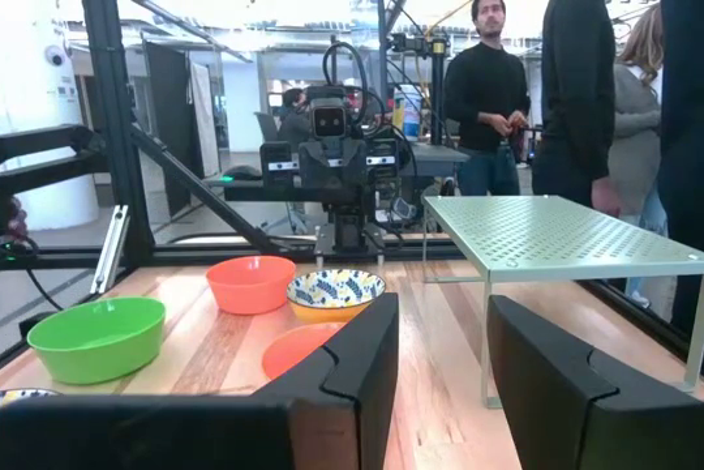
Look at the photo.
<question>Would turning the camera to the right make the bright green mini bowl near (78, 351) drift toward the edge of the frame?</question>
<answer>yes</answer>
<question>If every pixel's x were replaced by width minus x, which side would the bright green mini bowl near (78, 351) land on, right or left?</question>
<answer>right</answer>
